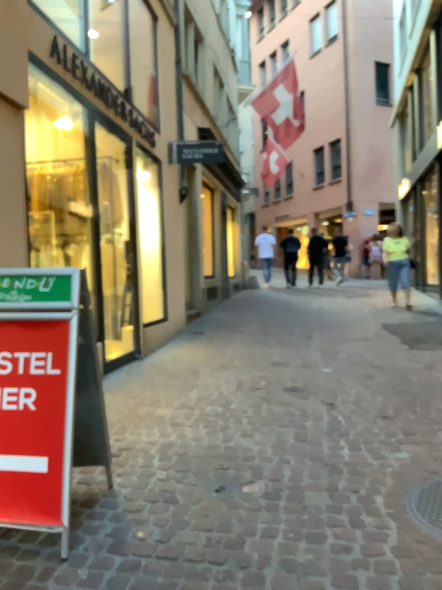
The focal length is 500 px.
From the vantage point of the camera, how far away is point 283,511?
2.35m

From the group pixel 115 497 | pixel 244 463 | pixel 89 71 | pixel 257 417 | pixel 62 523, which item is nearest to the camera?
pixel 62 523

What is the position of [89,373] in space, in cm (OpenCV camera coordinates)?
(-63, 41, 241)

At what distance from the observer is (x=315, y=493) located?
8.24 feet

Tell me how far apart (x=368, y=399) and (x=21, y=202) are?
9.61ft

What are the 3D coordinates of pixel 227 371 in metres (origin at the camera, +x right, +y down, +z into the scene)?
(0.08, 0.81, 4.92)

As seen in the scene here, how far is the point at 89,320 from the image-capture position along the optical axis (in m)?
2.38

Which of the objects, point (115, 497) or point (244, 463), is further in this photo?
point (244, 463)

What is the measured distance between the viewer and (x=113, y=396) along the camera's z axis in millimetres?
4137

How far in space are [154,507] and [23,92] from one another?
8.44ft

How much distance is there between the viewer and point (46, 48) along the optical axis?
12.2ft

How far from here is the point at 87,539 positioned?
2.15m

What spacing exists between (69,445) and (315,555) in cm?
110

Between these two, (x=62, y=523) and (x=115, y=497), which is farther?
(x=115, y=497)

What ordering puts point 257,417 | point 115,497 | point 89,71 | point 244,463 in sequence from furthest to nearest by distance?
point 89,71 > point 257,417 > point 244,463 > point 115,497

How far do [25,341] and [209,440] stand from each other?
58.2 inches

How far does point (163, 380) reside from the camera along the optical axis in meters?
4.59

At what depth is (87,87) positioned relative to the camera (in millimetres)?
4551

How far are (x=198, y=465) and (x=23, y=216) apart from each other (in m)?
1.91

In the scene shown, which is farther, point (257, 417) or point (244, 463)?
point (257, 417)

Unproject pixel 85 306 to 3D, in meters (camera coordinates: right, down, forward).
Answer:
(-0.62, 0.08, 2.30)

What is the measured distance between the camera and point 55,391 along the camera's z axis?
2.11 metres

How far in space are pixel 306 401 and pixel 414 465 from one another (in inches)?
49.9
